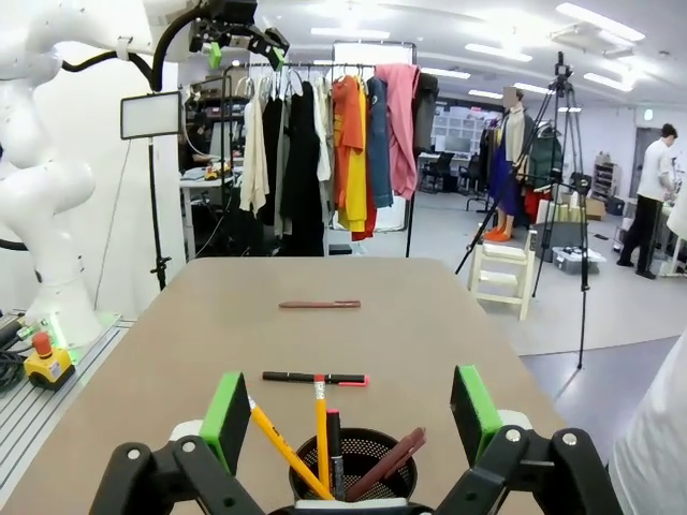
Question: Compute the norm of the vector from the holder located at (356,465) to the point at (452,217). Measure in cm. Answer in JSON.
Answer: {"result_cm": 518.2}

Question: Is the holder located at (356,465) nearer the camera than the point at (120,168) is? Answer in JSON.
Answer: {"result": true}

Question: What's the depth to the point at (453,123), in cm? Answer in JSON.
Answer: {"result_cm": 529.9}

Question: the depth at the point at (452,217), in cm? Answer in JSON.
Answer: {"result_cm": 516.8}

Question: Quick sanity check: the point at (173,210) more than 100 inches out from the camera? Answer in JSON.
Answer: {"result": false}

